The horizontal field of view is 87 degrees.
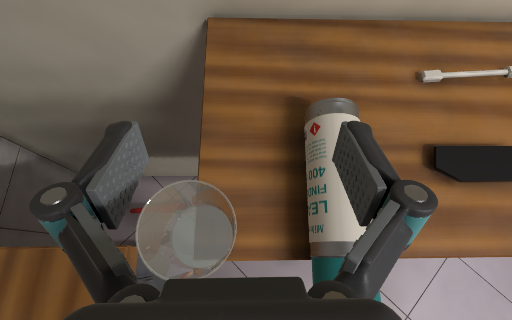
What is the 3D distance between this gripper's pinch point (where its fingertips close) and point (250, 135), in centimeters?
22.0

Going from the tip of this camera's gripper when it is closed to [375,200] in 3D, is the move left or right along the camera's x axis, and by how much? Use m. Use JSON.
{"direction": "right", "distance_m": 0.052}

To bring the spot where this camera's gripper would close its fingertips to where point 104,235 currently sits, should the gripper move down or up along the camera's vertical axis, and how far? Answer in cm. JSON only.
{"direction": "down", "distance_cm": 3.2}

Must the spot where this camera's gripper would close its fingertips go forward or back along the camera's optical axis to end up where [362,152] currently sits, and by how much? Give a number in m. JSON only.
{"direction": "back", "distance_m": 0.025}

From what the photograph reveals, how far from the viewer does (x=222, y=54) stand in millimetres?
397

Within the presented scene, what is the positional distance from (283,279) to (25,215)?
1173 mm

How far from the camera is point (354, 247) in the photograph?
7.8 centimetres

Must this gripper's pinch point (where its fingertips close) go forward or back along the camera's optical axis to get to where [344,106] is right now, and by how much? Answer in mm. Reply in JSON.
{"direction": "forward", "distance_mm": 164}

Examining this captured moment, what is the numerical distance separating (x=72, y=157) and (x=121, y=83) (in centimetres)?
60.1

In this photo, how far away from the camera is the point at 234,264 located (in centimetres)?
114.0

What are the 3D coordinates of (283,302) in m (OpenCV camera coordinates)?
(0.006, 0.029, 0.055)

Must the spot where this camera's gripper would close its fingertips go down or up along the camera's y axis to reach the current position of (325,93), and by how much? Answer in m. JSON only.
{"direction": "up", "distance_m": 0.084}

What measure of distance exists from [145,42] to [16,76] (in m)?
0.313

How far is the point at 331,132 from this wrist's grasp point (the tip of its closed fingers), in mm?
178

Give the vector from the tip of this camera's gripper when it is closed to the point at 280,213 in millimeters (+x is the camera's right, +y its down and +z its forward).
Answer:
(37, 74, 186)

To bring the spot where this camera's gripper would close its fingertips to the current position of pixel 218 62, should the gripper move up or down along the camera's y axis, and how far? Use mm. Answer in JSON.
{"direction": "up", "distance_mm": 132}

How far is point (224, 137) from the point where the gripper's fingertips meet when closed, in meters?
0.220

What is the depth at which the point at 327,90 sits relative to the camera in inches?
15.02

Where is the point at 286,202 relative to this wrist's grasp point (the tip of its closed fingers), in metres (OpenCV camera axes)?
(0.044, 0.061, 0.190)

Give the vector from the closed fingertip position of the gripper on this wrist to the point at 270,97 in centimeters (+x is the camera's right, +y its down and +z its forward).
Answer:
(2.8, -7.7, 23.9)
